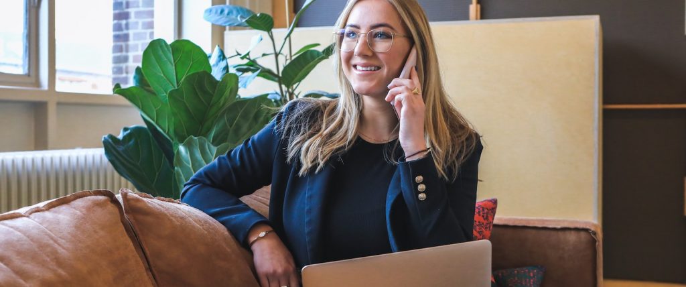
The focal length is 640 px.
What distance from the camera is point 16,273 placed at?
82cm

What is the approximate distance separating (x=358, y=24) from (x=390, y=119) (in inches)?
10.2

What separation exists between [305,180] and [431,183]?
0.31 m

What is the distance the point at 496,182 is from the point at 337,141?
74.3 inches

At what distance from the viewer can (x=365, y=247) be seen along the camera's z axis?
147 centimetres

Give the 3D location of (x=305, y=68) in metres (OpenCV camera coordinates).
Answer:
(-0.16, -0.32, 2.76)

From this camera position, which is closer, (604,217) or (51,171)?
(51,171)

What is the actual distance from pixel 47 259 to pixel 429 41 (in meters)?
1.08

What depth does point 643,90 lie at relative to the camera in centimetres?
401

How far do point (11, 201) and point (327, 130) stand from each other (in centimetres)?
171

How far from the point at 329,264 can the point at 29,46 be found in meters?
2.63

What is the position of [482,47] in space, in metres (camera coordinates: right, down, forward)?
(0.71, -0.48, 3.24)

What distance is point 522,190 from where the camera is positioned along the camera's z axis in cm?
325

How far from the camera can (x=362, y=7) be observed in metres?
1.60

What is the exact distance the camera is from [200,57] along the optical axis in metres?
2.37

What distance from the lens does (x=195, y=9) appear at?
4.04 meters

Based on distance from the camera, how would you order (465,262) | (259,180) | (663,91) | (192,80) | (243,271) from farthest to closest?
1. (663,91)
2. (192,80)
3. (259,180)
4. (243,271)
5. (465,262)

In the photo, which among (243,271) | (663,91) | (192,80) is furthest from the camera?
(663,91)

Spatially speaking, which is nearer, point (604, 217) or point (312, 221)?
point (312, 221)

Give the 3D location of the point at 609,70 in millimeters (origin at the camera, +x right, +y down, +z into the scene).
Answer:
(1690, -464, 4055)

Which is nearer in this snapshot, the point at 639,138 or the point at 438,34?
the point at 438,34

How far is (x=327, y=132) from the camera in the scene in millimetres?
1630

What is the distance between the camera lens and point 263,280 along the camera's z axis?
1.31m
